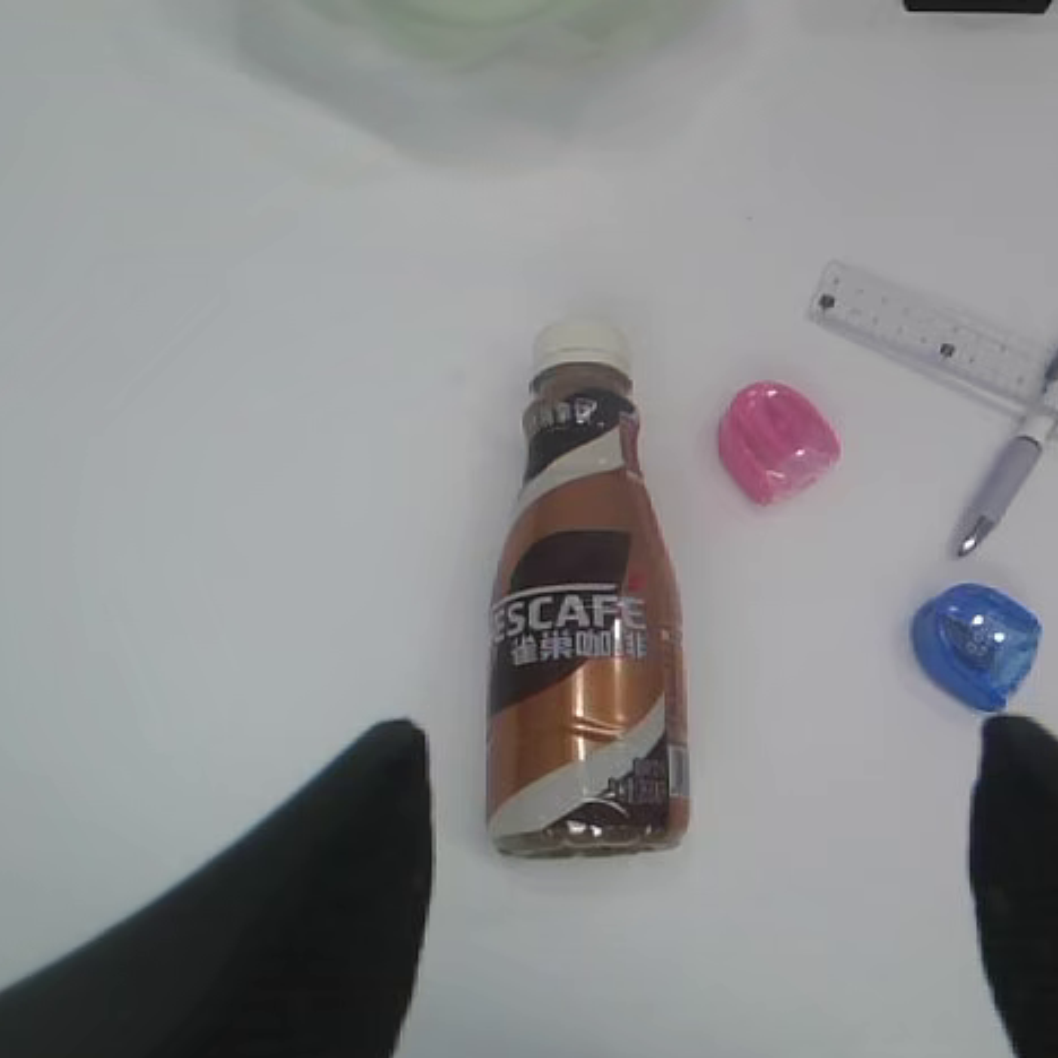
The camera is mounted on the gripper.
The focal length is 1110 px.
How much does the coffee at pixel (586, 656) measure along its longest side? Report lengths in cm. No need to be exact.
16 centimetres.
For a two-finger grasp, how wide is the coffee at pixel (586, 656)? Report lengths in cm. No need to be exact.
5 centimetres.
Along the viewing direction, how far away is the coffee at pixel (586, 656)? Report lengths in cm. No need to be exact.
30 centimetres.
